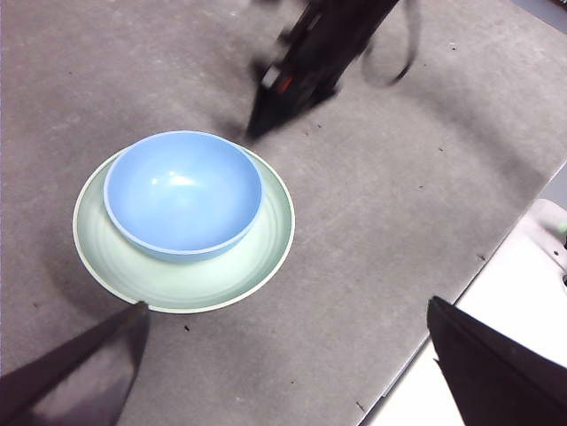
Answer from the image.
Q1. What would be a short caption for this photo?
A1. Blue bowl on a pale green plate

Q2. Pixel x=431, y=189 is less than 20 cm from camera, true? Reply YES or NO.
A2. NO

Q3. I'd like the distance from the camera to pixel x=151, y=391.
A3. 31.2 cm

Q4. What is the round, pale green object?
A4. It is a plate.

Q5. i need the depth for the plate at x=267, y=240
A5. 37.8 cm

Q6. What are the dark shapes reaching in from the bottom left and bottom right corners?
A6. They look like the fingers of the gripper that carries the camera.

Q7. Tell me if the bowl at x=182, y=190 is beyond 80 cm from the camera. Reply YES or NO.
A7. NO

